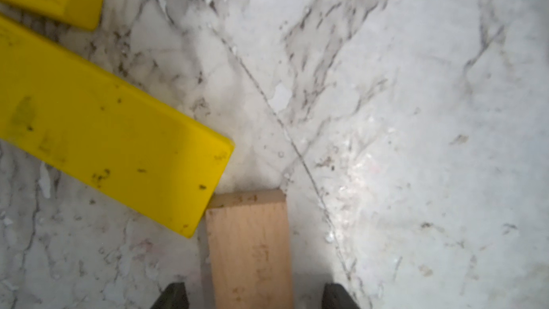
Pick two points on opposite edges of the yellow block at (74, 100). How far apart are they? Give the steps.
Physical span ≈ 3.1 cm
Edge pixels: (43, 160), (94, 65)
Span in pixels = √((94 − 43)² + (160 − 65)²) = 108 px
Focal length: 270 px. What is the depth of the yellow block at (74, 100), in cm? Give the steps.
Distance from the camera = focal length × physical span ÷ span in pixels = 270 × 3.1 ÷ 108 = 7.8 cm
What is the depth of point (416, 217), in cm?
9.3
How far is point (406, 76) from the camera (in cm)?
8.9
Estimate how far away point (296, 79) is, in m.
0.089
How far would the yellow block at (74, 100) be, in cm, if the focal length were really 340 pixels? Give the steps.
Distance from the camera = focal length × physical span ÷ span in pixels = 340 × 3.1 ÷ 108 = 9.8 cm
